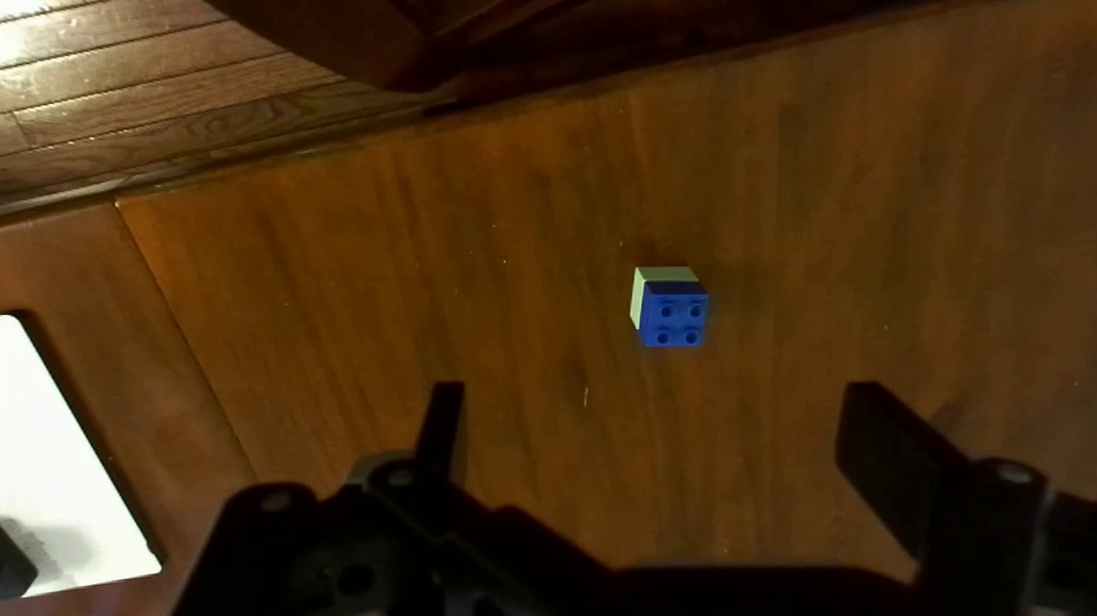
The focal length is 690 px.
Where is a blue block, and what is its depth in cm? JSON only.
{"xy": [671, 320], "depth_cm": 38.2}
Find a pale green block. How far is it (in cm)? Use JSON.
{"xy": [665, 276], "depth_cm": 39.8}
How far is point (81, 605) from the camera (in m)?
0.490
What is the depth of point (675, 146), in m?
0.377
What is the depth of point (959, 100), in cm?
38.3
